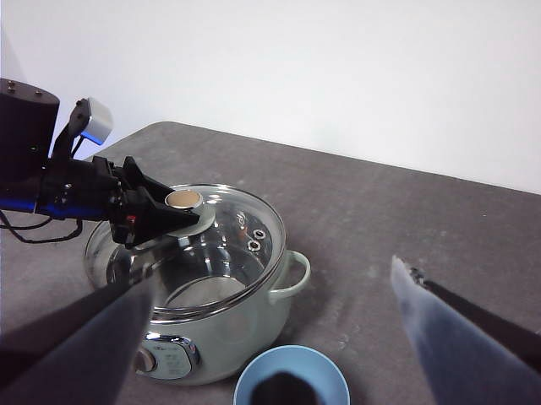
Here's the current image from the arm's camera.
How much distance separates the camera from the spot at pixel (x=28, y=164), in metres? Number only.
0.33
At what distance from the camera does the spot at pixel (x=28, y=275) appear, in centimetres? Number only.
63
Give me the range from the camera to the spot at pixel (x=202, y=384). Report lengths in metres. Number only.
0.44
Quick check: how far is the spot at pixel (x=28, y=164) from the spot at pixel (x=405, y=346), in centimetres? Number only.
47
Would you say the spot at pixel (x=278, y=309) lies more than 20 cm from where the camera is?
Yes.
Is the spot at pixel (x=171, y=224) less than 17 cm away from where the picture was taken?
No.
